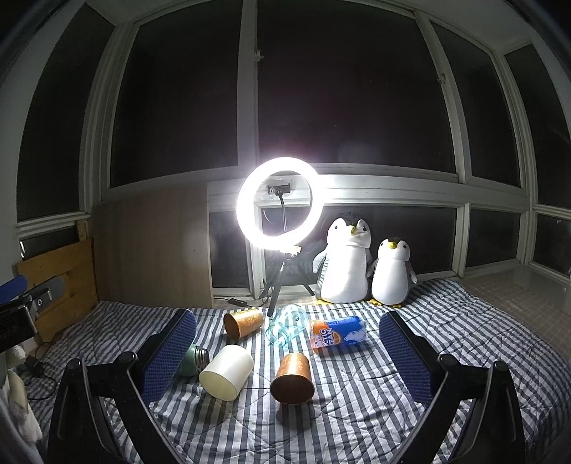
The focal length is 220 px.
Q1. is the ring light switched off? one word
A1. No

Q2. Depth to point (238,264), please. (in inches)
A2. approx. 33.0 inches

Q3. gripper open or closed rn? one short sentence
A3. The gripper is open.

Q4. Depth estimate for the copper cup at pixel (293,378), please. (in inches)
A4. approx. 12.9 inches

Q5. If you stretched a string from the cream cup at pixel (227,373) straight to the copper cup at pixel (293,378), how long would it be? (in inches)
A5. approx. 4.5 inches

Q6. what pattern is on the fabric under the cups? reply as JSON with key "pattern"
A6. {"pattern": "checkered"}

